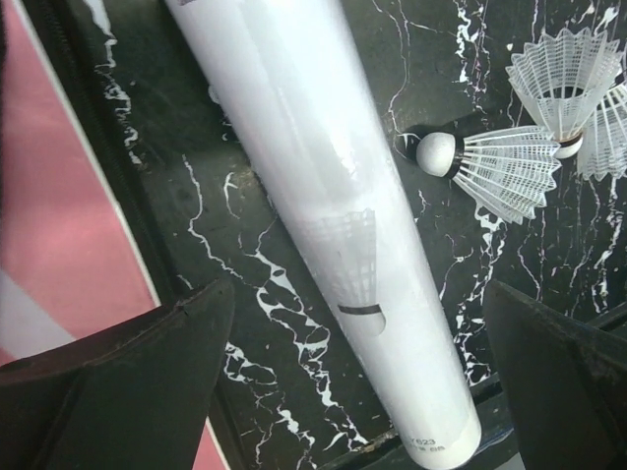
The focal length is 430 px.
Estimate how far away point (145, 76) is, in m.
0.198
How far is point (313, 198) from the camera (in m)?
0.195
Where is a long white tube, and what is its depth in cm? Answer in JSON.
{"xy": [271, 44], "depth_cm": 16.1}
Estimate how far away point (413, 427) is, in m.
0.298
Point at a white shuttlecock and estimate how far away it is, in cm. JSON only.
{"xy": [563, 71], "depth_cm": 27.9}
